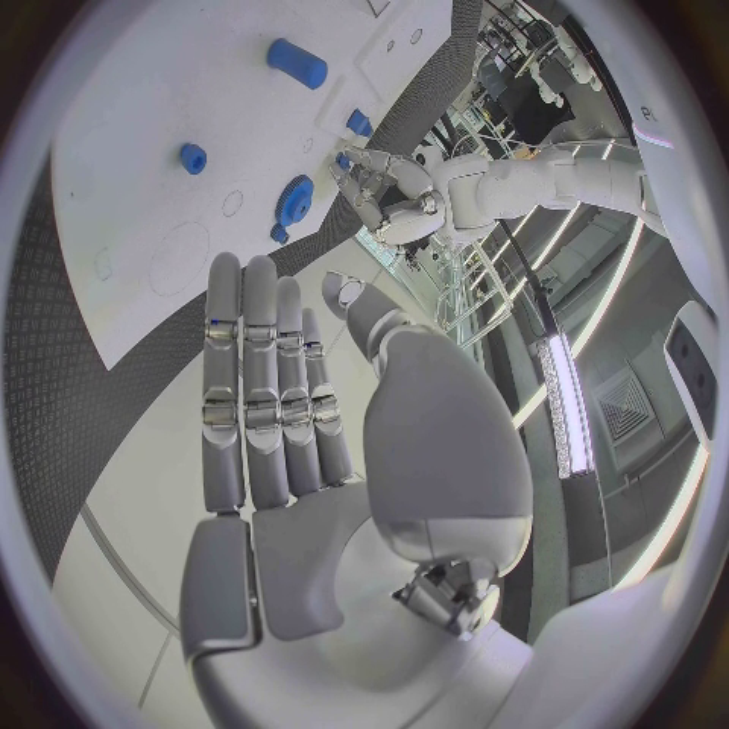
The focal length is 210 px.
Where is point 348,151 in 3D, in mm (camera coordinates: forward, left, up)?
(218, 12, 228)

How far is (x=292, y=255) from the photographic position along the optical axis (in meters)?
0.384

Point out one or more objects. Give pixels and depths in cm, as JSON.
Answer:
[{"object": "gear", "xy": [290, 202], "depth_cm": 21.6}]

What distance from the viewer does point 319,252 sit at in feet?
1.800

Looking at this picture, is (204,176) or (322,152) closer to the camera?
(204,176)

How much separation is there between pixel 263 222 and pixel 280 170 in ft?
0.198

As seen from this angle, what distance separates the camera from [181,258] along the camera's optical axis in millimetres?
135

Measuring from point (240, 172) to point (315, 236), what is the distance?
305mm

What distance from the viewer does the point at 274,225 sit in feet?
0.787

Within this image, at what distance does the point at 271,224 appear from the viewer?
233 millimetres

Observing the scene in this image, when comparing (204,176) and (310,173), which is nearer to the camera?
(204,176)

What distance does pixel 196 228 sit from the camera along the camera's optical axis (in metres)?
0.131

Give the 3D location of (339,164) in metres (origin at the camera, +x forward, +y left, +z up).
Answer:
(0.232, 0.025, 0.220)

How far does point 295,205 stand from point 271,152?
0.079 metres

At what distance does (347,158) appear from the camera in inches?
8.88

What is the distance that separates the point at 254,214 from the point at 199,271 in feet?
0.257

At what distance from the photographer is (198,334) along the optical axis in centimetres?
24.0
